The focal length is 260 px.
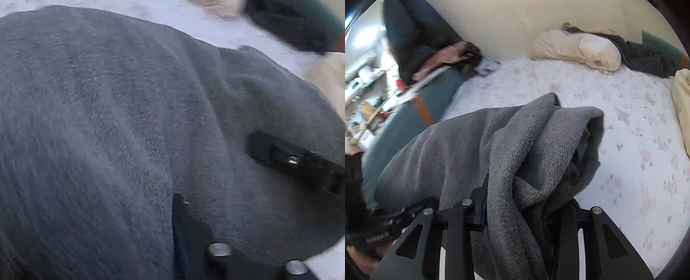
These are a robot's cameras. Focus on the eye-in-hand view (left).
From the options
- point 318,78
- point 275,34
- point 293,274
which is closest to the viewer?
point 293,274

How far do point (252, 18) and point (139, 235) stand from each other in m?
0.907

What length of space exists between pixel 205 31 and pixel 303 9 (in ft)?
2.390

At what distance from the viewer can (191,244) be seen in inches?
3.20

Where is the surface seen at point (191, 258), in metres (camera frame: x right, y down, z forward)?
(0.007, 0.037, 0.075)

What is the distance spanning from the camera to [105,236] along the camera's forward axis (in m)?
0.073

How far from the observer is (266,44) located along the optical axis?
729mm

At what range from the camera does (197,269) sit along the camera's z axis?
71 millimetres

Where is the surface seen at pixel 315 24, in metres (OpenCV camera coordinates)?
(0.634, -0.478, 0.916)

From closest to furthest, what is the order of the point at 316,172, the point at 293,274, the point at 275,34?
the point at 293,274
the point at 316,172
the point at 275,34

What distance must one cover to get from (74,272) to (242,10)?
0.932 metres

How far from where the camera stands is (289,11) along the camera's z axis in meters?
0.836

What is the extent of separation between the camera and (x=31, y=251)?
0.063 metres

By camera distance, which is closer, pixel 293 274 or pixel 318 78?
pixel 293 274

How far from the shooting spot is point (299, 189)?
0.473 feet

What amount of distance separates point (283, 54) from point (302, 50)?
0.584 feet

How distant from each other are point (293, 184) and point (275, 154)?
23 millimetres

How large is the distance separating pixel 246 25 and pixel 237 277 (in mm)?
826

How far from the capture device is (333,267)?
33.9 cm

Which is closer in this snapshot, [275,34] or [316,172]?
[316,172]

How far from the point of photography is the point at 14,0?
32.3 cm

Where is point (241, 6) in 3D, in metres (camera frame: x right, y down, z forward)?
(0.252, -0.448, 0.782)
